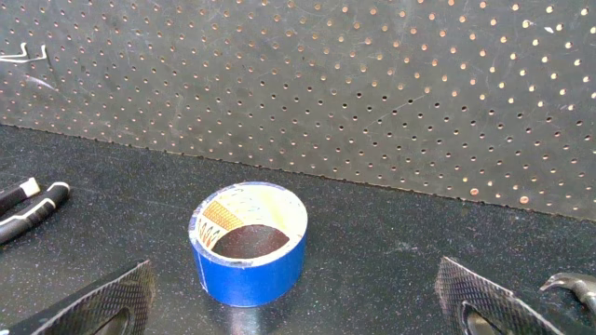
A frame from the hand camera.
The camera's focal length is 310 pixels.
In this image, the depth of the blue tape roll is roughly 20.9 cm.
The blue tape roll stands 4.8 cm high.
